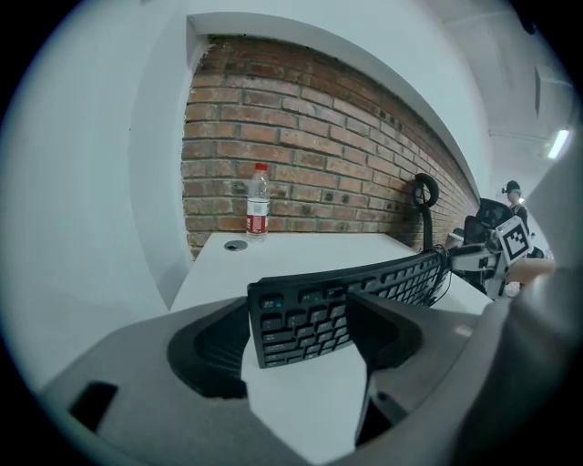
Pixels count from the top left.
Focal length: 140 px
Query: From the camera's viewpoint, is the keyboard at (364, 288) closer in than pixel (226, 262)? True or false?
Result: True
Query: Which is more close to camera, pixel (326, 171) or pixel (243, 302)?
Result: Pixel (243, 302)
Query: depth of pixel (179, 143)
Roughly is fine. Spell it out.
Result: Twenty-nine centimetres
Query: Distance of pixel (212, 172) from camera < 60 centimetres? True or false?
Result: True
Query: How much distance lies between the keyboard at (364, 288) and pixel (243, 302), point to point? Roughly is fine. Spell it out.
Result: Nine centimetres
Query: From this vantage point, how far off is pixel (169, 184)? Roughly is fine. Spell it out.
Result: Twenty-nine centimetres
